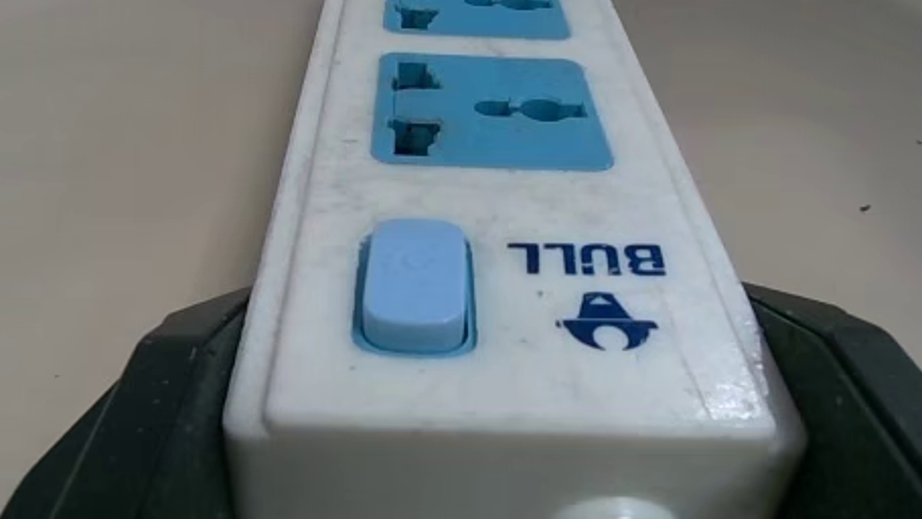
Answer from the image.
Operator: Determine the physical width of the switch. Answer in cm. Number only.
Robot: 1.1
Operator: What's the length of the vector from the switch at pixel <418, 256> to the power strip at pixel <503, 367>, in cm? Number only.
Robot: 1.5
